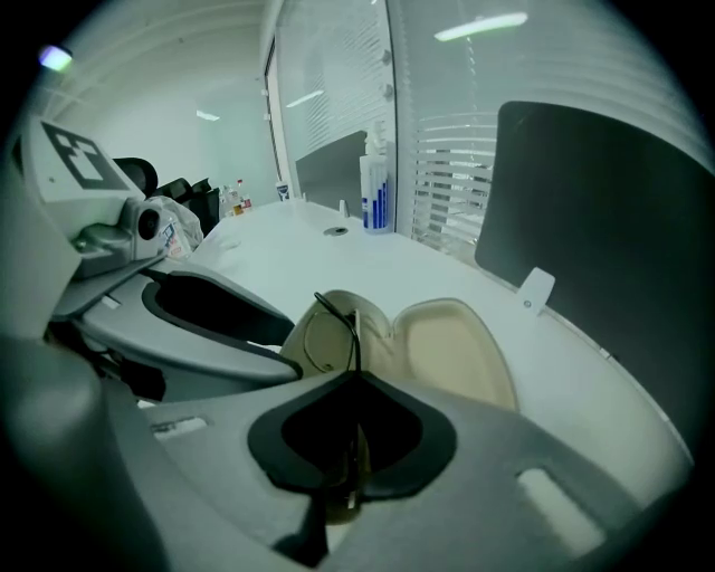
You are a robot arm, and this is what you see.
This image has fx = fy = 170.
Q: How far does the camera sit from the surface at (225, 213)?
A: Approx. 94.4 centimeters.
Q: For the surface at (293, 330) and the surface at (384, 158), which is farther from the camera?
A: The surface at (384, 158).
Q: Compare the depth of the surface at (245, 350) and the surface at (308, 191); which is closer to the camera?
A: The surface at (245, 350).
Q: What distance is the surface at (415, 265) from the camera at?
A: Approx. 29.3 centimeters.
